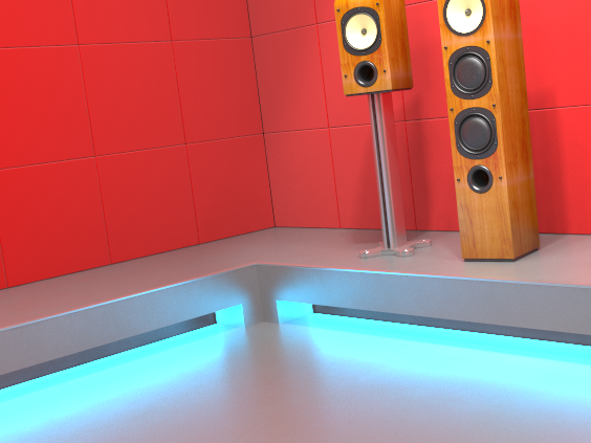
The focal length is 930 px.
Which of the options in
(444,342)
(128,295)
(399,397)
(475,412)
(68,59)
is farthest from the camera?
(68,59)

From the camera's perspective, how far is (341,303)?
139 inches

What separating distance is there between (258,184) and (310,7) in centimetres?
97

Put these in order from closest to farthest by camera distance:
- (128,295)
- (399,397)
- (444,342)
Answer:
(399,397)
(444,342)
(128,295)

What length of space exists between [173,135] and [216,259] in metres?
0.77

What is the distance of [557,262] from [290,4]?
83.5 inches

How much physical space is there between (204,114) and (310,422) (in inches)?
94.8

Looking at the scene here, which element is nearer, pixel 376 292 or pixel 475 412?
pixel 475 412

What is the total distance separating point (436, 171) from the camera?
4.08m

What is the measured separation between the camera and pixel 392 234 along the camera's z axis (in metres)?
3.66

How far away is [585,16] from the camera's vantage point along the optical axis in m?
3.42

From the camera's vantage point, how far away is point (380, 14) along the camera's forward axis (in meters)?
3.49

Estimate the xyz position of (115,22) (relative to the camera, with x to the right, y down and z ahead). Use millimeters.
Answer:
(-823, -914, 4333)

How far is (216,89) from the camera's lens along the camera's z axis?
15.5 ft

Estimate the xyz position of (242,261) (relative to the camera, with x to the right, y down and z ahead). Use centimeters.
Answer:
(-22, 17, 396)

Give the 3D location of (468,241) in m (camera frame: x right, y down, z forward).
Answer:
(0.62, 0.07, 3.30)

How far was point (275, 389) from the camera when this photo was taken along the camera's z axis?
2932 millimetres

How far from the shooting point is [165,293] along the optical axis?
3570 mm

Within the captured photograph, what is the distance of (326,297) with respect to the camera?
11.7 feet

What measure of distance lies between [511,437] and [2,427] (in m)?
1.57

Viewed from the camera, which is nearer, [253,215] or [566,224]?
[566,224]

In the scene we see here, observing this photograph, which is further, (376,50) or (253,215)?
(253,215)

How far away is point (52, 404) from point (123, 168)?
1541 millimetres
